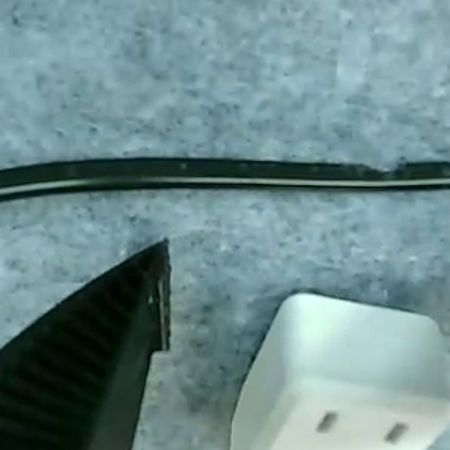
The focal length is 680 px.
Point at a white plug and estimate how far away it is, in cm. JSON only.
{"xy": [345, 398], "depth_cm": 11.0}
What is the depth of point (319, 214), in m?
0.117
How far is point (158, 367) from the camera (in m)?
0.141
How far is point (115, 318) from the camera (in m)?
0.108
